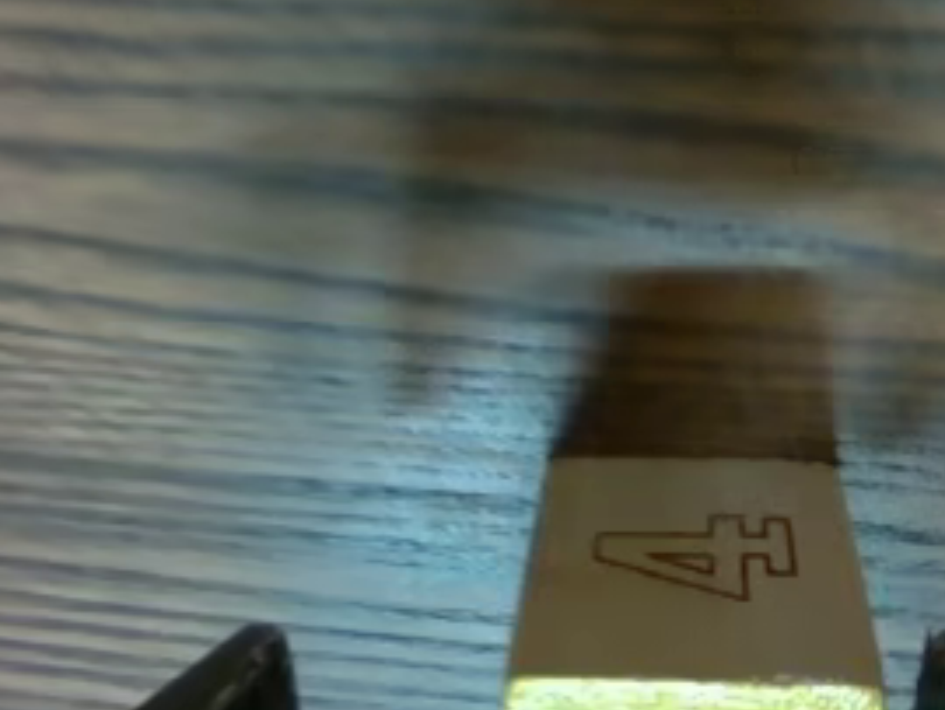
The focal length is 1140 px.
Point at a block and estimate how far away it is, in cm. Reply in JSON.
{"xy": [691, 662], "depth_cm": 8.7}
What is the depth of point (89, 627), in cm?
12.9
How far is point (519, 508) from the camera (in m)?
0.118
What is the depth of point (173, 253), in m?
0.108
